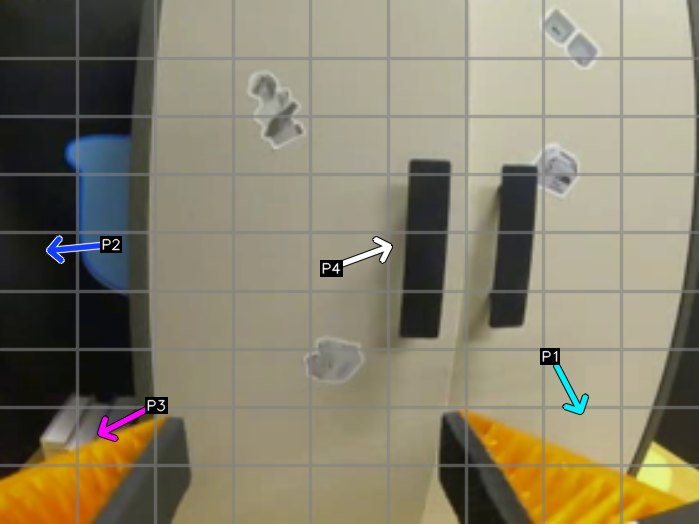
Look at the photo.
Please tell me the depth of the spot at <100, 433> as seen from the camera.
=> 607 millimeters
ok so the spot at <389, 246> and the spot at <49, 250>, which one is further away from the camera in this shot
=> The spot at <49, 250>
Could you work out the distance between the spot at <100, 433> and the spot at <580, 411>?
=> 556 millimeters
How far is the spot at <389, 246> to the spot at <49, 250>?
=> 751 millimeters
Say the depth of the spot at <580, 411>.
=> 491 millimeters
